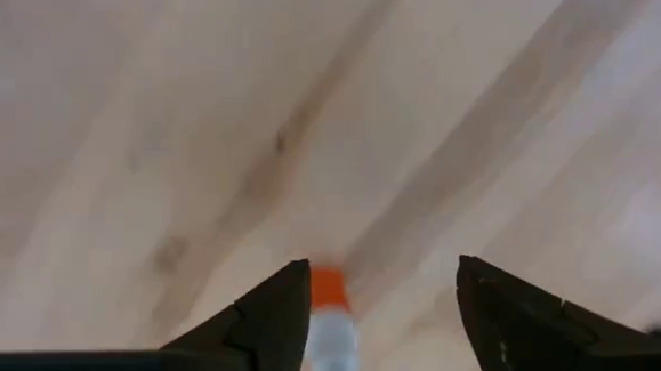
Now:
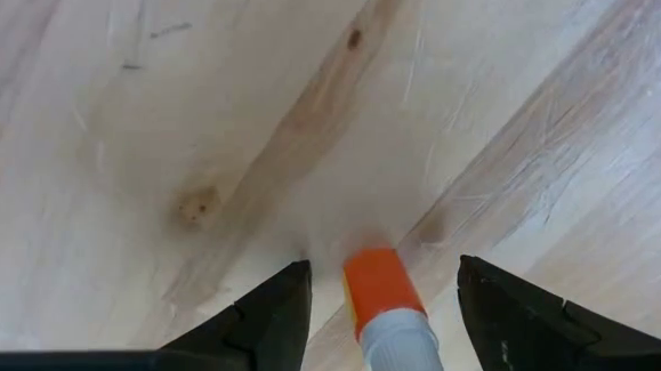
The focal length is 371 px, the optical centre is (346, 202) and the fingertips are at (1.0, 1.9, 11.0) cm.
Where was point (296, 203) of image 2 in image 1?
[252, 241]
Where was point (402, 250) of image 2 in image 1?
[345, 268]
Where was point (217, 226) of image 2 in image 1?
[189, 267]
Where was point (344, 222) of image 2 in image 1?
[294, 249]
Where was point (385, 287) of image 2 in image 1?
[328, 299]
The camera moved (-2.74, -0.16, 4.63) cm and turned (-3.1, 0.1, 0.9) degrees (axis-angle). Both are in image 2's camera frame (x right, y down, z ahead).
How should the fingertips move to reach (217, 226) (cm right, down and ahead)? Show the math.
In image 1: (189, 267)
Lens distortion: small
With the camera's turn undone = (189, 267) rotated by (3.1, -0.1, -0.9) degrees = (190, 249)
Parallax in x = 190 - 217 = -27 px
Pixels from centre = 190 - 346 = -156 px
Depth = (focal length * move right - pixels from centre * move ahead) / parallax = (371 * (-2.74) - (-156) * 4.63) / (-27) = (-1016.54 - (-722.28)) / (-27) = -294.26 / (-27) = 10.9 cm
Right of the camera = (x - centre x) * depth / focal length = (217 - 346) * 10.9 / 371 = -3.8 cm
Down from the camera = (y - centre y) * depth / focal length = (226 - 202) * 10.9 / 371 = 0.7 cm
Offset = (right, down, depth) - fingertips = (-3.8, 0.7, 10.9) - (1.0, 1.9, 11.0) = (-4.8, -1.2, -0.1) cm
Between the fingers? maybe
